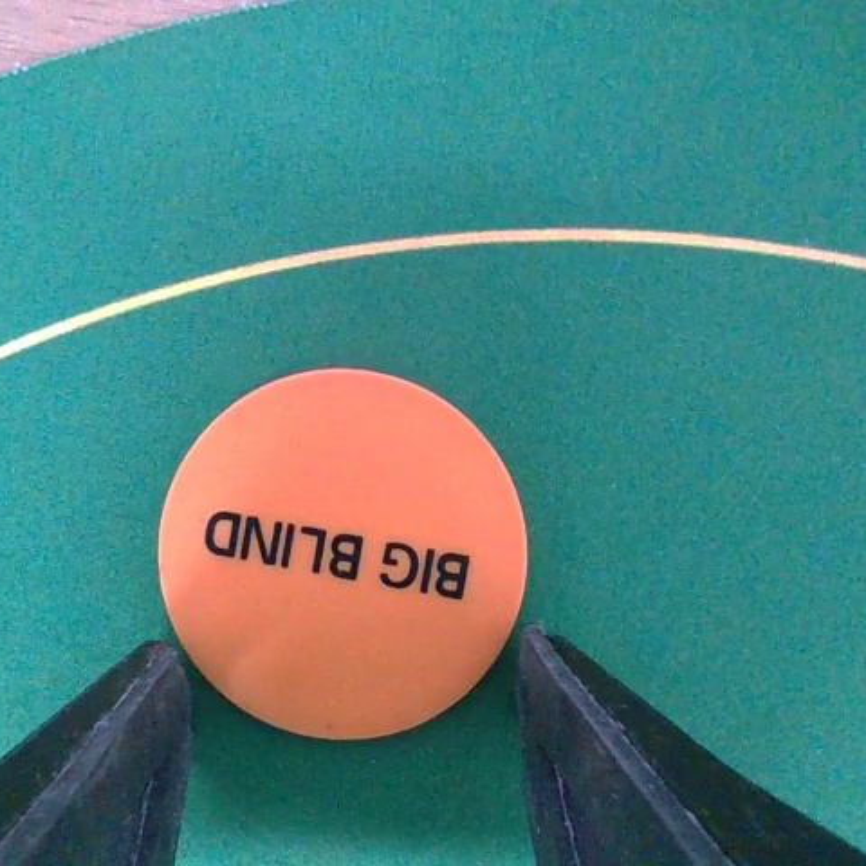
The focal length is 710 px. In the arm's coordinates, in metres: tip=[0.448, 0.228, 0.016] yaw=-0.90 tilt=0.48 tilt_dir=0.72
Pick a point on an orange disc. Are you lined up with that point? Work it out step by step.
Orange disc: pixel (343, 531)
Going straight down, the gripper lands at: (352, 678)
Gap right in the picture ≈ -0.001 m
Gap up in the picture ≈ 0.021 m
Picture right, in the arm's axes = (cos(yaw), sin(yaw)) = (cos(-0.90), sin(-0.90)) = (0.622, -0.783)
Picture up, in the arm's axes = (-sin(yaw), cos(yaw)) = (0.783, 0.622)
Move = gap right × picture right + gap up × picture up = -0.001 × (0.622, -0.783) + 0.021 × (0.783, 0.622) = (0.016, 0.014) m
Goal = tip + move = (0.448, 0.228) + (0.016, 0.014) = (0.464, 0.242) m
Length of the move = √(0.016² + 0.014²) = 0.021 m
Lined up (within 0.02 m)? 0.021 ≥ 0.02, so no
